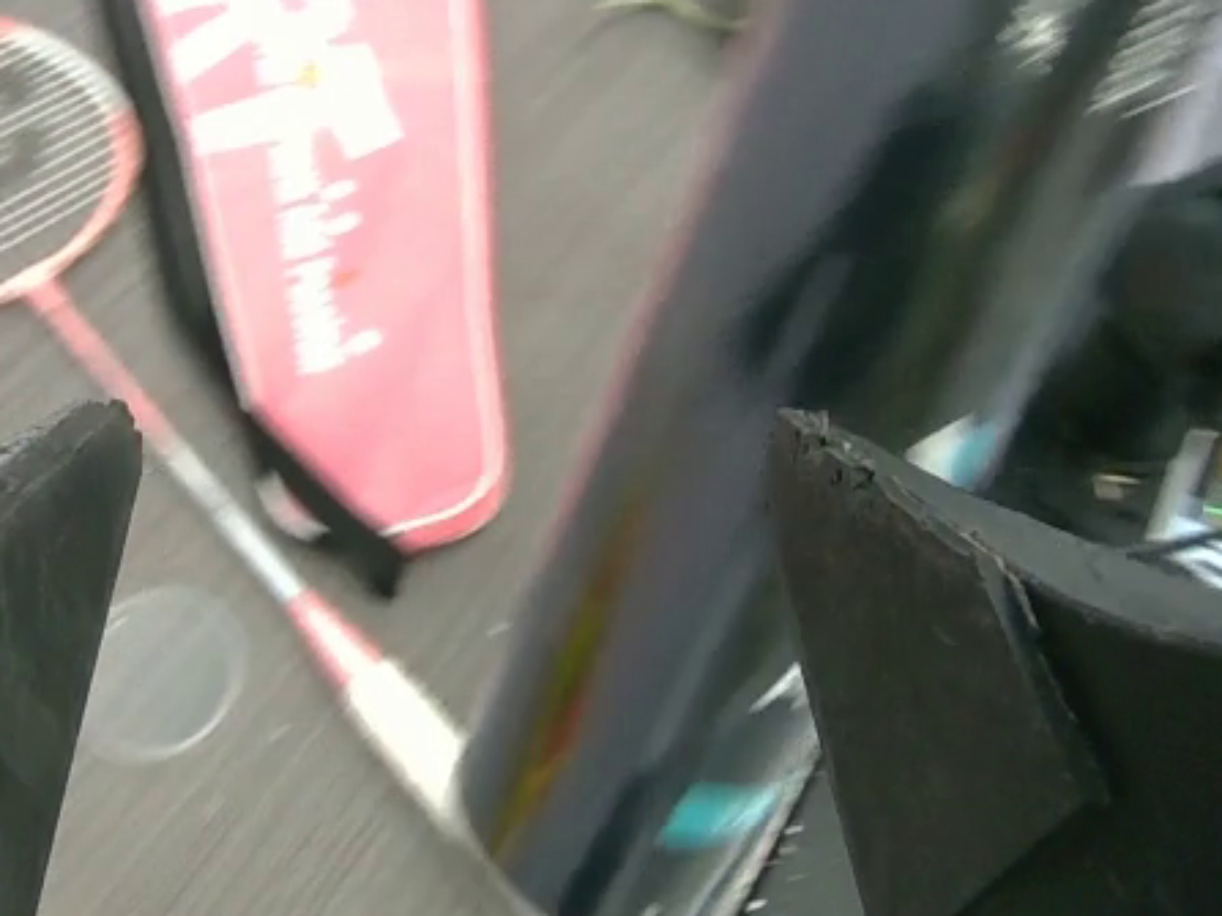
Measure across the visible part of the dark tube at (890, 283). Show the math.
Real span ≈ 5.8 cm
Opposite edges: (700, 195), (1040, 353)
Span in pixels = √((1040 − 700)² + (353 − 195)²) = 375 px
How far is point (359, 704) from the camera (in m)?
0.403
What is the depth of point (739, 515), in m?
0.174
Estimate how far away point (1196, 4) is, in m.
0.142
